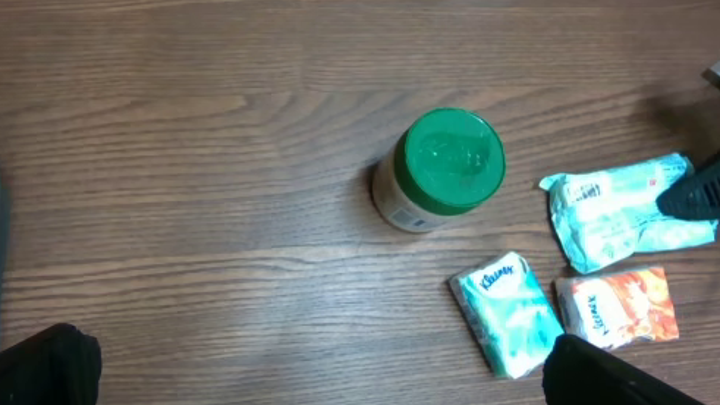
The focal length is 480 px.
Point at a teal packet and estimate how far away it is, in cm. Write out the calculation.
Pixel: (509, 313)
Edge pixels: (484, 266), (536, 366)
Apparent span = √((536 - 484)² + (366 - 266)²) = 113 px
Physical span ≈ 7.4 cm
Depth = focal length × physical span / apparent span = 480 × 7.4 / 113 = 31.4 cm
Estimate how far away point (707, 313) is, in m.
0.376
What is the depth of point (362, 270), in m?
0.349
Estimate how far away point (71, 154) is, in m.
0.346
